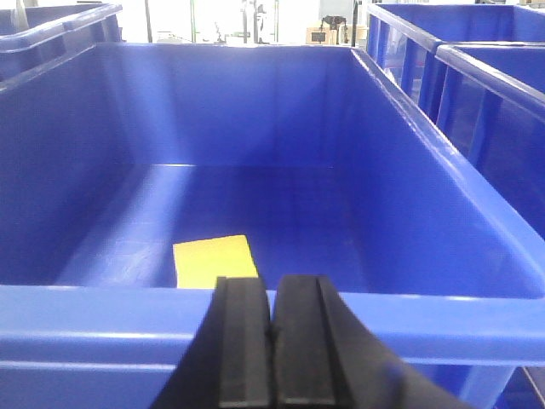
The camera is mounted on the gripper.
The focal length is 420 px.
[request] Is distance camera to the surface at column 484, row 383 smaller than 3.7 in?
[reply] no
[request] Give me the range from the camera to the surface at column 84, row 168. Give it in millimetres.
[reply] 484 mm
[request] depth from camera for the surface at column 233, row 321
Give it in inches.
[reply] 3.6 in
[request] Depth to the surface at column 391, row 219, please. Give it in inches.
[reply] 13.6 in
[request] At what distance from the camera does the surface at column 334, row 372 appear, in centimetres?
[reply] 7.5 cm
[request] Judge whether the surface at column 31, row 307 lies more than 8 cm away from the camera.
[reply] yes
